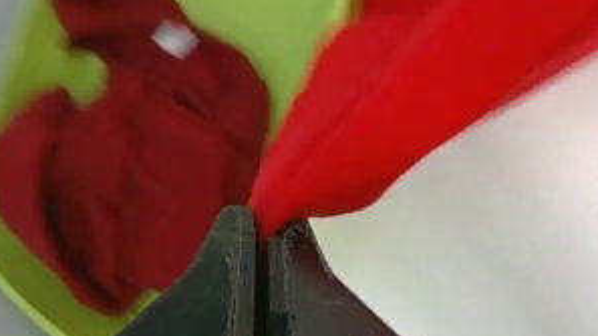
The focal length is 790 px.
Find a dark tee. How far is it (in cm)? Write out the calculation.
Location: (131, 153)
Edge pixels: (27, 246), (203, 31)
Apparent span = √((203 - 27)² + (246 - 31)²) = 278 px
Physical span ≈ 21.2 cm
Distance from the camera = focal length × physical span / apparent span = 790 × 21.2 / 278 = 60.2 cm
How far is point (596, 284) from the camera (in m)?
0.467
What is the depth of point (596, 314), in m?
0.465
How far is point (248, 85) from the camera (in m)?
0.592
